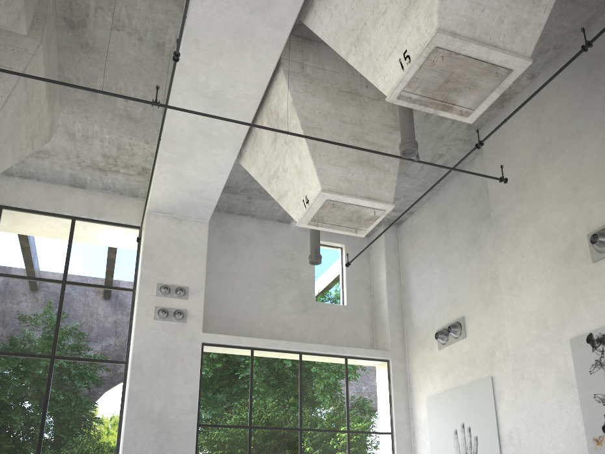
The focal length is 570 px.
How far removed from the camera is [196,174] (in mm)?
11736

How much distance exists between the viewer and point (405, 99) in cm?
686

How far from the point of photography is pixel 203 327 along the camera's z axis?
1310 centimetres

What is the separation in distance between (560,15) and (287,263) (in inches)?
318

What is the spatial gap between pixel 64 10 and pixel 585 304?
29.2ft

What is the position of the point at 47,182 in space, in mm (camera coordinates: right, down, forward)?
(-5798, -989, 13408)

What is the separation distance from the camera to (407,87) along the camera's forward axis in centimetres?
668

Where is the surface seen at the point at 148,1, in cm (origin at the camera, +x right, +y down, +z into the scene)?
(-227, -329, 905)

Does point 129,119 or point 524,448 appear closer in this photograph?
point 524,448

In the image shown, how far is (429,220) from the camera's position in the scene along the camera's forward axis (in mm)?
13856

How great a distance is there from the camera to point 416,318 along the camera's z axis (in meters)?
13.6

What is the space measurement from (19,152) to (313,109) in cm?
440

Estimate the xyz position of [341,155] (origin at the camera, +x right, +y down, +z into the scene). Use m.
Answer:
(0.60, -1.06, 8.85)

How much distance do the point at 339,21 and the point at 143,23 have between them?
11.2 ft

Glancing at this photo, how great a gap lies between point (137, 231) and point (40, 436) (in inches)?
751

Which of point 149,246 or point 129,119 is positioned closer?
point 129,119

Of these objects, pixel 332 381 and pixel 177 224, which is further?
pixel 332 381

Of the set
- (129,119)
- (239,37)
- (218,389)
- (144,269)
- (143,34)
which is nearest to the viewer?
(239,37)

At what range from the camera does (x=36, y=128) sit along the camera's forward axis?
9.12m

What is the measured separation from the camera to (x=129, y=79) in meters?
10.5

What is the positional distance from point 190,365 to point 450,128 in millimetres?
7157

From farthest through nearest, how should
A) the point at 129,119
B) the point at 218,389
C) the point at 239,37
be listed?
the point at 218,389
the point at 129,119
the point at 239,37

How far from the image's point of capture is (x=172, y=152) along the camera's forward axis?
36.4 feet
